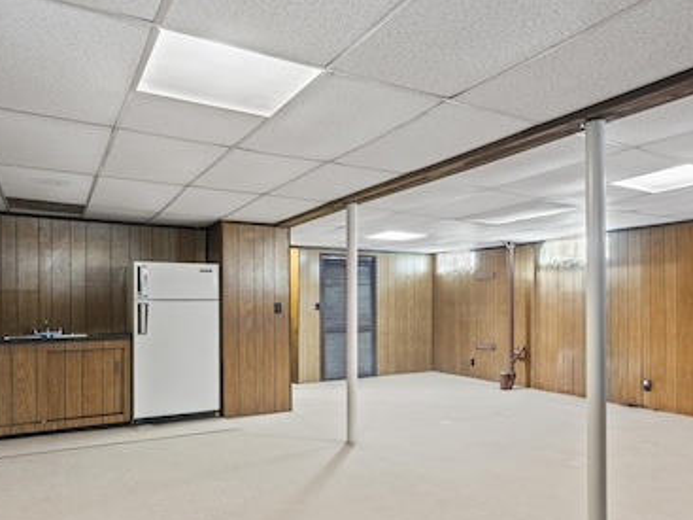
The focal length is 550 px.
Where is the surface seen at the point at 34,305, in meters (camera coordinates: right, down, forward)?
(-3.28, 0.51, 6.20)

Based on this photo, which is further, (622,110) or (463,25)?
(622,110)

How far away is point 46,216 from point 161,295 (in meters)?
1.54

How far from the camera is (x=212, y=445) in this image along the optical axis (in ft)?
16.3

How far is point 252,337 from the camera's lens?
21.2 feet

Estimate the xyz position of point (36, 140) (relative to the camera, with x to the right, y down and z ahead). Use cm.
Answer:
(-184, -69, 360)

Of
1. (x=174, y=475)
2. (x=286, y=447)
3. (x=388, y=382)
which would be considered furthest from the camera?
(x=388, y=382)

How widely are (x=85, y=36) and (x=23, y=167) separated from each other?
2416mm

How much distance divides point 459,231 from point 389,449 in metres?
3.50

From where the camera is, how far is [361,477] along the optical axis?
392 cm

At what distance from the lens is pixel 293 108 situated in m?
2.93

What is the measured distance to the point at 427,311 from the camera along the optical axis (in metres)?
10.1

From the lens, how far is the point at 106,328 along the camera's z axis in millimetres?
6525

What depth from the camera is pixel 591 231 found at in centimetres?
274

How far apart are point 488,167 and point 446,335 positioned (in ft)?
20.2

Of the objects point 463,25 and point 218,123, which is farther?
point 218,123

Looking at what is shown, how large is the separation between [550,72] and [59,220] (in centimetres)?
564

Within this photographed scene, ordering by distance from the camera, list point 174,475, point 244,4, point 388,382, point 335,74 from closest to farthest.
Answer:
point 244,4 → point 335,74 → point 174,475 → point 388,382

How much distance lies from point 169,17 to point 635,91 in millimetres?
1993

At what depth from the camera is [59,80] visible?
2.67m

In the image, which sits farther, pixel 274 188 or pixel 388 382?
pixel 388 382

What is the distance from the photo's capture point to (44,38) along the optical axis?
226 centimetres

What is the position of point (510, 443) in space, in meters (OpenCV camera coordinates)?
(1.50, 1.67, 4.80)
